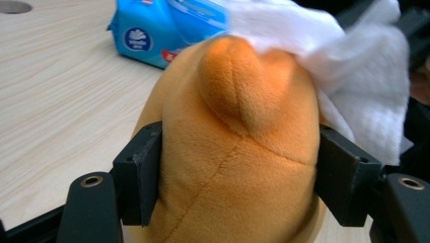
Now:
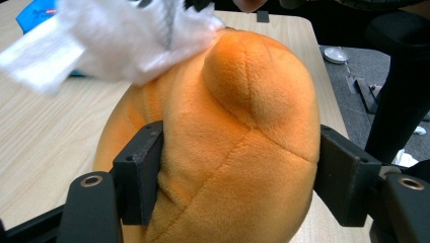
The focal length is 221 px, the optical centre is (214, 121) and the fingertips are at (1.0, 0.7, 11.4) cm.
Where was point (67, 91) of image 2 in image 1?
[131, 72]
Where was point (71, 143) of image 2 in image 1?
[128, 121]
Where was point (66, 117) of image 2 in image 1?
[127, 96]
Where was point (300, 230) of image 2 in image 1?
out of view
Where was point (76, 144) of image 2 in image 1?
[132, 124]
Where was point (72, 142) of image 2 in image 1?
[129, 121]
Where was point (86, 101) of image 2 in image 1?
[148, 87]
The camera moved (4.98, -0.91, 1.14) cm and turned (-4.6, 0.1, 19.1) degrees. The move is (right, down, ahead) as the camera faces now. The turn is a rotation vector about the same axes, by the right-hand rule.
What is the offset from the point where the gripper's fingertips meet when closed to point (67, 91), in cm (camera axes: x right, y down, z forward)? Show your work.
In image 1: (131, 72)
Lens distortion: small
With the camera's turn undone = (131, 72) rotated by (4.6, -0.1, -19.1) degrees = (115, 84)
Shift in x = 115 - 67 = 48 px
Pixels from centre = 115 - 214 = -99 px
Depth = (focal length × move right - pixels from centre × move ahead) / shift = (221 × 4.98 - (-99) × 1.14) / 48 = (1100.58 - (-112.86)) / 48 = 1213.44 / 48 = 25.3 cm
Right of the camera ≈ -17.1 cm
Down from the camera ≈ -3.5 cm
Offset = (right, down, depth) - fingertips = (-17.1, -3.5, 25.3) - (1.0, 0.7, 11.4) = (-18.1, -4.2, 13.9) cm
Would closing now pinch that exact spot? no
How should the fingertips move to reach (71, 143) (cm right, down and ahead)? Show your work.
In image 1: (128, 121)
Lens distortion: small
With the camera's turn undone = (128, 121) rotated by (4.6, -0.1, -19.1) degrees = (130, 132)
Shift in x = 130 - 71 = 59 px
Pixels from centre = 130 - 214 = -84 px
Depth = (focal length × move right - pixels from centre × move ahead) / shift = (221 × 4.98 - (-84) × 1.14) / 59 = (1100.58 - (-95.76)) / 59 = 1196.34 / 59 = 20.3 cm
Right of the camera ≈ -13.3 cm
Down from the camera ≈ 2.0 cm
Offset = (right, down, depth) - fingertips = (-13.3, 2.0, 20.3) - (1.0, 0.7, 11.4) = (-14.3, 1.3, 8.9) cm
Would closing now pinch that exact spot? no
